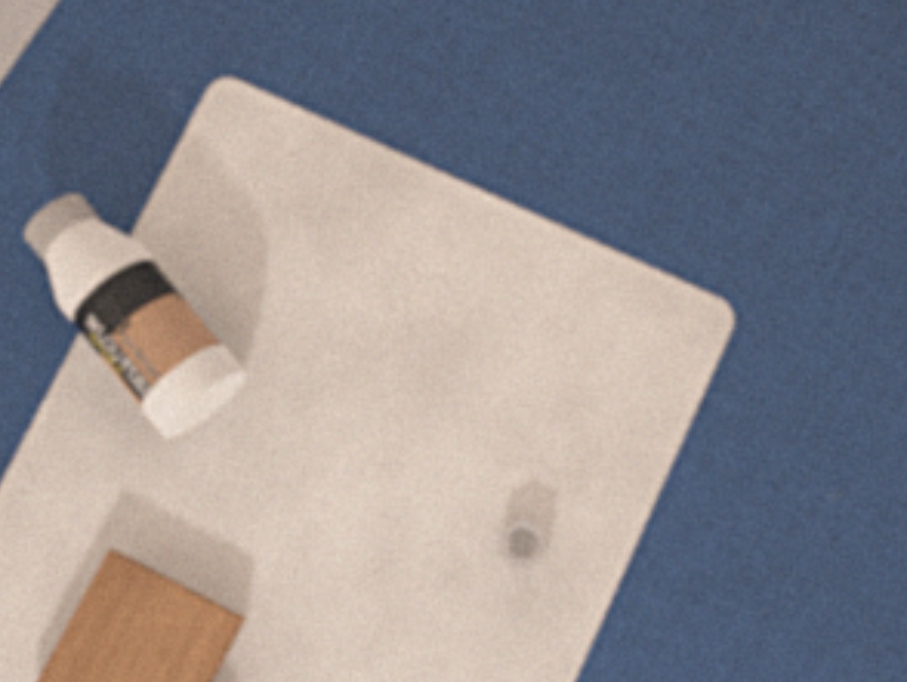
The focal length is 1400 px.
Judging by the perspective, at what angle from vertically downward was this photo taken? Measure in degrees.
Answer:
11 degrees
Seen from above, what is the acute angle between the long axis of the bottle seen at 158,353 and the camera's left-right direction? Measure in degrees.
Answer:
50 degrees
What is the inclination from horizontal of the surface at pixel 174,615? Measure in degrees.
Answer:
0 degrees
